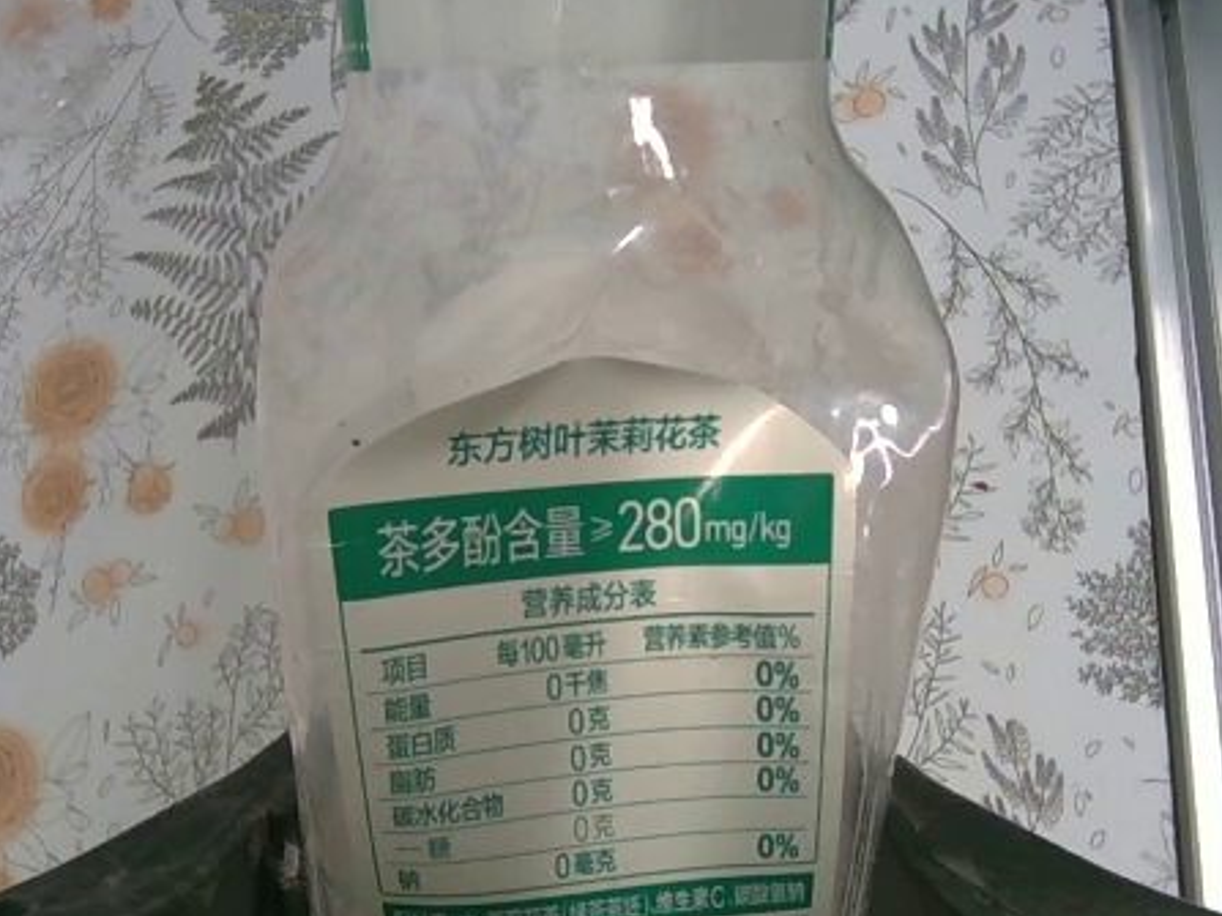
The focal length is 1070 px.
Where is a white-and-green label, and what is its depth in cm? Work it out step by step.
Position in the image: (586, 567)
Edge pixels: (343, 798), (840, 798)
Size in the image = 840 - 343 = 497 px
Real size ~ 4.3 cm
Depth = focal length * real size / size in the image = 1070 * 4.3 / 497 = 9.3 cm
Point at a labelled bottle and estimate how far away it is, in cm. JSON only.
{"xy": [605, 375], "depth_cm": 8.0}
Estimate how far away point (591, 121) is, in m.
0.08
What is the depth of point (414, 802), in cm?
8.8
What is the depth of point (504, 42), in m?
0.08
